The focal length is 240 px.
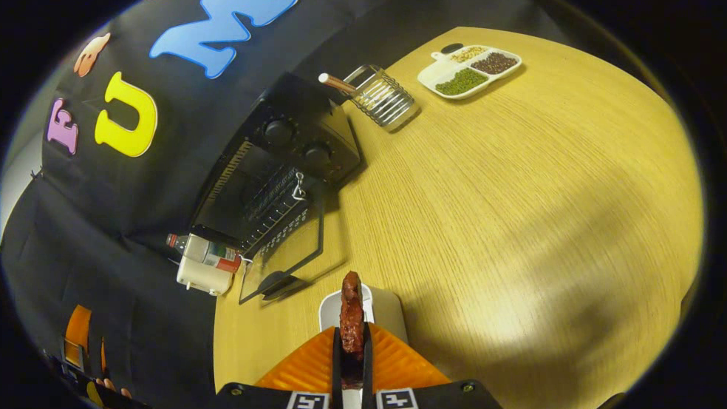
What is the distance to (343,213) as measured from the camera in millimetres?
341

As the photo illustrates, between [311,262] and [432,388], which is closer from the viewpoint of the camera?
[432,388]

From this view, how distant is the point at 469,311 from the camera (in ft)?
0.493

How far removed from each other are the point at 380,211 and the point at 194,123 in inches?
24.89

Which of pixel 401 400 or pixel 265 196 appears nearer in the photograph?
pixel 401 400

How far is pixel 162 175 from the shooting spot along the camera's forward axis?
1.972 feet

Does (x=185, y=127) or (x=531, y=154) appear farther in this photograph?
(x=185, y=127)

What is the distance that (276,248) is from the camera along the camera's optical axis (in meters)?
0.369

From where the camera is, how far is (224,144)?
0.609 meters

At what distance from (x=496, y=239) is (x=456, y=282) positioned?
51 mm

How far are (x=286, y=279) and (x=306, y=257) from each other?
0.062 metres

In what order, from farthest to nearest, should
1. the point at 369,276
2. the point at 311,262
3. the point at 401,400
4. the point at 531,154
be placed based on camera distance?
the point at 311,262 → the point at 369,276 → the point at 531,154 → the point at 401,400

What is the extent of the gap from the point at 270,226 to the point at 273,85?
26.1 centimetres

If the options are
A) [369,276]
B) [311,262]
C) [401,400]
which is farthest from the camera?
[311,262]

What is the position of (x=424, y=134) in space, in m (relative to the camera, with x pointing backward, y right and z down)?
(-0.297, 0.081, -0.106)

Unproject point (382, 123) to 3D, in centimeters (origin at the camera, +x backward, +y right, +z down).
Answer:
(-33.5, 2.9, -13.6)

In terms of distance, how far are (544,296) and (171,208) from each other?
104.8cm

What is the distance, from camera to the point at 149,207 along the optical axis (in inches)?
25.84

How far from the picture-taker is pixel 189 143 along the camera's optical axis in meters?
0.567

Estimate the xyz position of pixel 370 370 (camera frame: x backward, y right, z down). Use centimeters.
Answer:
(-7.2, 0.4, 7.3)

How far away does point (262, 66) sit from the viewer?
474mm

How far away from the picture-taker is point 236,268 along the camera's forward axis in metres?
0.479

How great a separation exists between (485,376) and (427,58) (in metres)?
0.562
